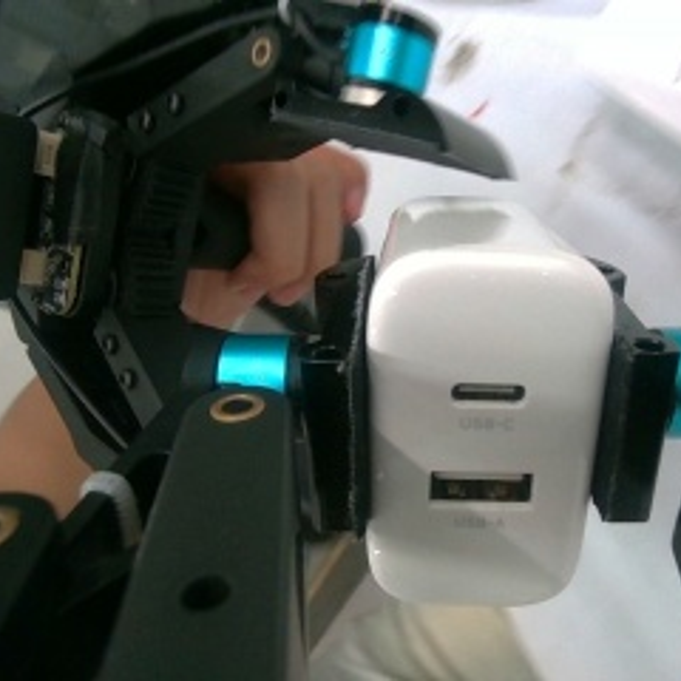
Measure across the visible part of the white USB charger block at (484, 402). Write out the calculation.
Real size ≈ 3.3 cm
Edge pixels: (371, 395), (601, 410)
Apparent size = √((601 − 371)² + (410 − 395)²) = 230 px
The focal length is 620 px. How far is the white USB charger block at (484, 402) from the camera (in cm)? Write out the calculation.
Distance from the camera = focal length × real size ÷ apparent size = 620 × 3.3 ÷ 230 = 8.9 cm
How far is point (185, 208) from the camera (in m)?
0.16
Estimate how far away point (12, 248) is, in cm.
14.6
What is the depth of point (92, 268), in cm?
14.6
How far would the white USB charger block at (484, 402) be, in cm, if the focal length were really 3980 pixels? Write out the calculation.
Distance from the camera = focal length × real size ÷ apparent size = 3980 × 3.3 ÷ 230 = 57.1 cm
